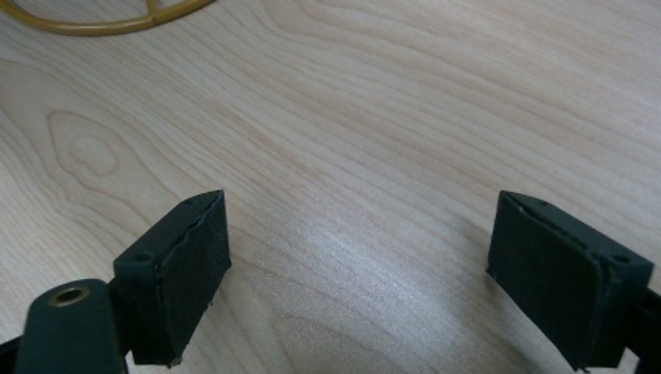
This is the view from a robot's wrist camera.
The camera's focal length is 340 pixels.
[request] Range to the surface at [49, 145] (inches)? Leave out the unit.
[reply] 5.1
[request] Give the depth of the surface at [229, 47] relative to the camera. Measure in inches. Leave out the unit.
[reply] 5.9
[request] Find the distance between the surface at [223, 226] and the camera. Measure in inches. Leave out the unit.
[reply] 3.5
